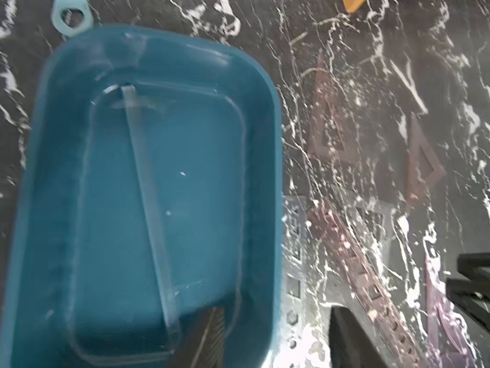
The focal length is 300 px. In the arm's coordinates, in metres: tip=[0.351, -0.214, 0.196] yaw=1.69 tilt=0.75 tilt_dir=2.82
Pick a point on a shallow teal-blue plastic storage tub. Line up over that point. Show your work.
Shallow teal-blue plastic storage tub: pixel (49, 216)
Where the gripper would land: (202, 257)
Error right in the picture ≈ -0.110 m
Error up in the picture ≈ 0.033 m
Picture right, in the arm's axes = (cos(yaw), sin(yaw)) = (cos(1.69), sin(1.69)) = (-0.119, 0.993)
Picture up, in the arm's axes = (-sin(yaw), cos(yaw)) = (-0.993, -0.119)
Move = error right · picture right + error up · picture up = -0.110 · (-0.119, 0.993) + 0.033 · (-0.993, -0.119) = (-0.020, -0.113) m
New position = tip + move = (0.351, -0.214) + (-0.020, -0.113) = (0.331, -0.327) m
Length of the move = √((-0.020)² + (-0.113)²) = 0.115 m
Already lined up (within 0.02 m)? 0.115 ≥ 0.02, so no
